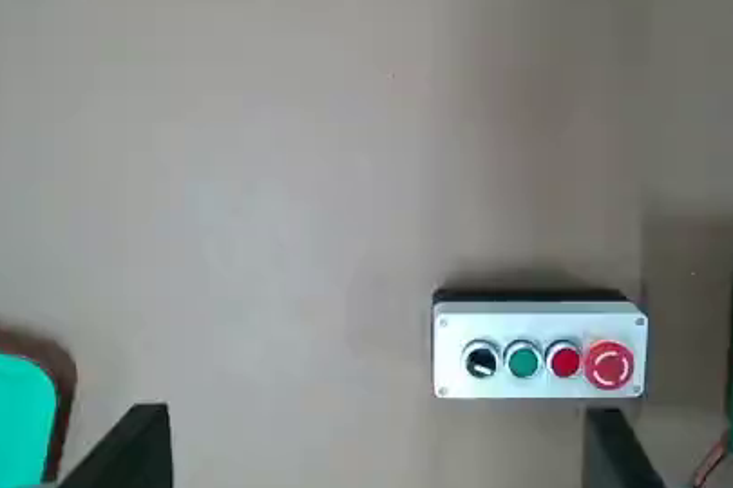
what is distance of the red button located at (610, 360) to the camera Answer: About 0.546 meters.
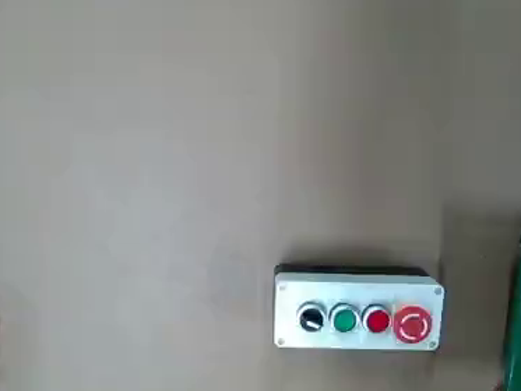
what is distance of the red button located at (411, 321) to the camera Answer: About 0.536 meters.
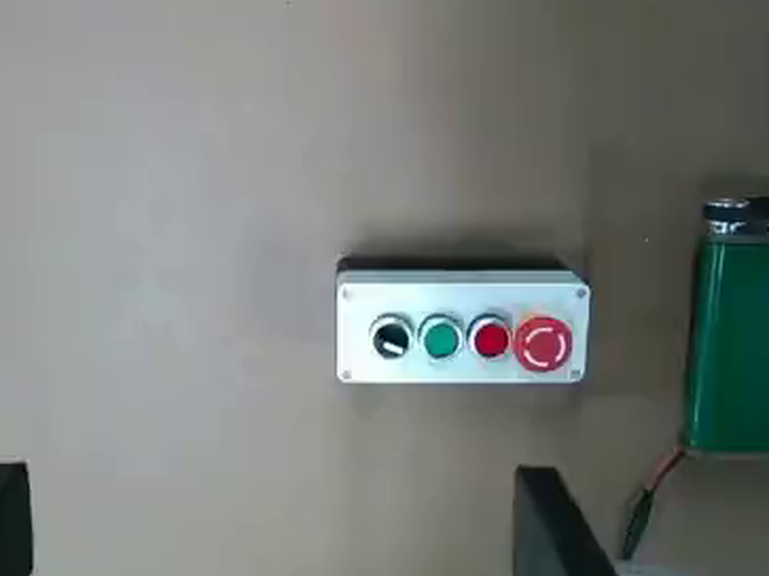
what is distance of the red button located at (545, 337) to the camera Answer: About 0.541 meters.
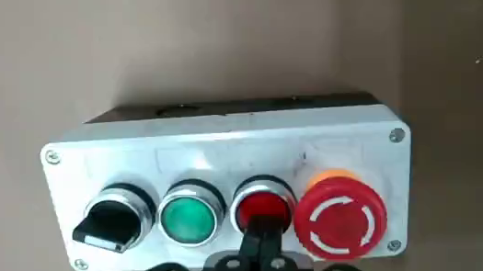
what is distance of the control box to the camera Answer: About 0.165 meters.
